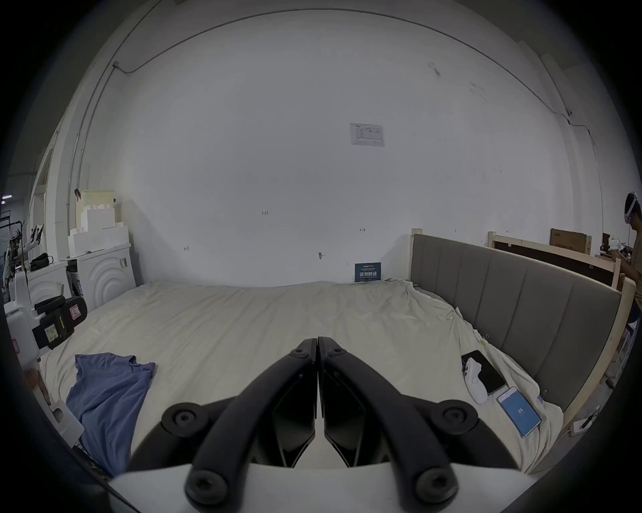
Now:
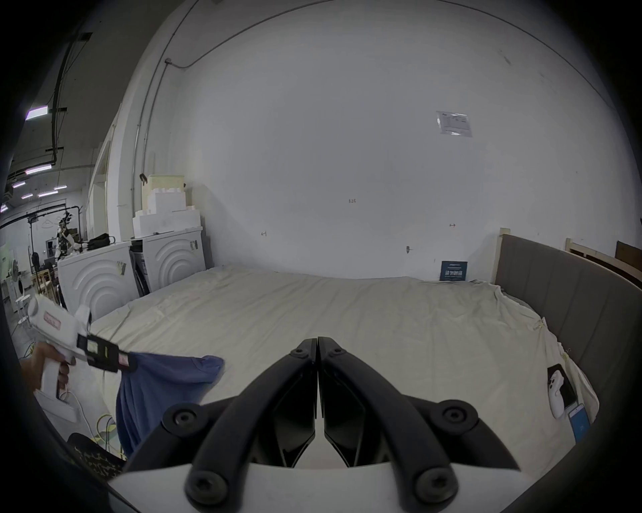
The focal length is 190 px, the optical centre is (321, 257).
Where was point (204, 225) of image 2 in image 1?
[132, 242]
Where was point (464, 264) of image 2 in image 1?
[378, 264]
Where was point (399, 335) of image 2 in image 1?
[302, 335]
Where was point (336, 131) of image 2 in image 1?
[252, 145]
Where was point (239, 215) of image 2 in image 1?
[164, 230]
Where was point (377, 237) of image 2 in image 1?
[290, 246]
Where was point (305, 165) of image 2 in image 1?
[222, 179]
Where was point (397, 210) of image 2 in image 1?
[307, 219]
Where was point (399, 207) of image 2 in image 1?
[309, 217]
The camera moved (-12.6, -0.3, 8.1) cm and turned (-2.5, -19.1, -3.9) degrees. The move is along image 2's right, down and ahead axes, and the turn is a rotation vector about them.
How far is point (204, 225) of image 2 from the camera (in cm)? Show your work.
Same point in image 1: (132, 242)
Lens distortion: too large to triangulate
Depth: about 155.7 cm
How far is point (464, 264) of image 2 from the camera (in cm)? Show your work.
Same point in image 1: (378, 264)
Lens distortion: too large to triangulate
Depth: about 95.5 cm
